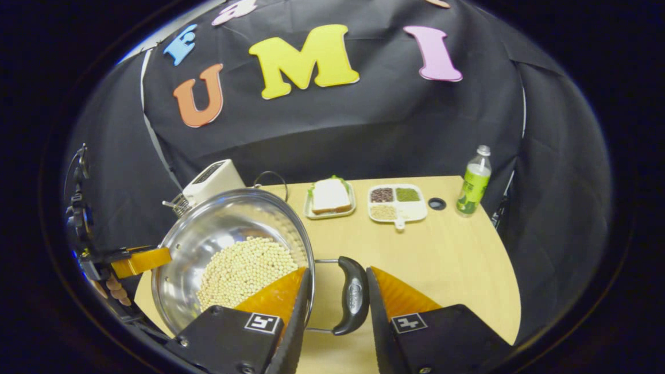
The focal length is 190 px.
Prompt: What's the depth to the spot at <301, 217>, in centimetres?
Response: Approximately 52.0 centimetres.

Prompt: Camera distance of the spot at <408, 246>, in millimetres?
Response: The depth is 374 millimetres.

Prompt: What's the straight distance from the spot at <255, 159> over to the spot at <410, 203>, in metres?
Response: roughly 0.630 metres

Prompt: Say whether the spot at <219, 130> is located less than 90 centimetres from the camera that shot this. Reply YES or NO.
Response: YES

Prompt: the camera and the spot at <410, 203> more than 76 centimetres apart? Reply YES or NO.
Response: NO

